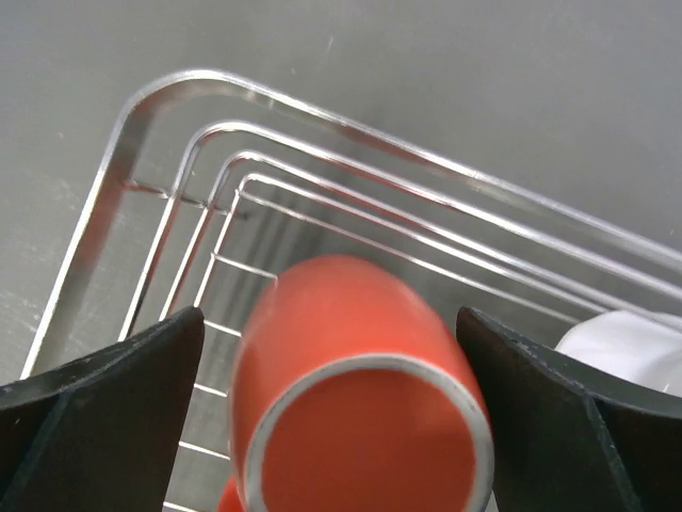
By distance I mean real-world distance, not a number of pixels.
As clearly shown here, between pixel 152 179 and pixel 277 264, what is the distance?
73 millimetres

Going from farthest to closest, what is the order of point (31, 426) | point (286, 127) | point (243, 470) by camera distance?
point (286, 127)
point (243, 470)
point (31, 426)

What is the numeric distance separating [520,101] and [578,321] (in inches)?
4.78

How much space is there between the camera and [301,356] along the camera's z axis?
0.089 metres

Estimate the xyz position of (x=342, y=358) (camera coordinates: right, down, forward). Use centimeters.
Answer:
(0.0, 2.0, 8.3)

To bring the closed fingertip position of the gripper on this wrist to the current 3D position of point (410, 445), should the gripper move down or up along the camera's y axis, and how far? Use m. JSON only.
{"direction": "down", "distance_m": 0.019}

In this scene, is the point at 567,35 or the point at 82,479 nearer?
the point at 82,479

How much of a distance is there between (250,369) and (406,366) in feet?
0.131

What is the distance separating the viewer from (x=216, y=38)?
0.655ft

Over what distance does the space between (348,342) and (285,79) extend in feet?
0.523

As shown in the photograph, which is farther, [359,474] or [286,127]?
[286,127]

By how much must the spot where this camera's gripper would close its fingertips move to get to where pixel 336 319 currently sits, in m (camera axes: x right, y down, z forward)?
(0.003, -0.006, -0.050)

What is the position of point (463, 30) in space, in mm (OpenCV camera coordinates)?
(61, -115, 208)

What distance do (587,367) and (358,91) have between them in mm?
163

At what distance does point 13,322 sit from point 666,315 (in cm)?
34.1

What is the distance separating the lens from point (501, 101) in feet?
0.698

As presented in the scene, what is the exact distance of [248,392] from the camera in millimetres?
96

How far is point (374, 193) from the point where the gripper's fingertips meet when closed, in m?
0.085

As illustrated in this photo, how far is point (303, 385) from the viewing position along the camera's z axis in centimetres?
8.3

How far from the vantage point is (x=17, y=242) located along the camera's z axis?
0.658 feet

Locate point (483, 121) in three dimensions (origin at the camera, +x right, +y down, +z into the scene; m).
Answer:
(0.073, -0.071, 0.213)

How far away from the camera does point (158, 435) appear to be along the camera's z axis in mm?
110

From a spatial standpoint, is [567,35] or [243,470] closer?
[243,470]

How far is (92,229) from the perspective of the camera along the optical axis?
0.203 metres

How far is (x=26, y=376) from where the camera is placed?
0.205 metres

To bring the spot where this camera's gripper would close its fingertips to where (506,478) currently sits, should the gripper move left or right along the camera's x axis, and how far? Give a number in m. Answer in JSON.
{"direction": "right", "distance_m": 0.047}

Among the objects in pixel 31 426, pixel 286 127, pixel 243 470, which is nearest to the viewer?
pixel 31 426
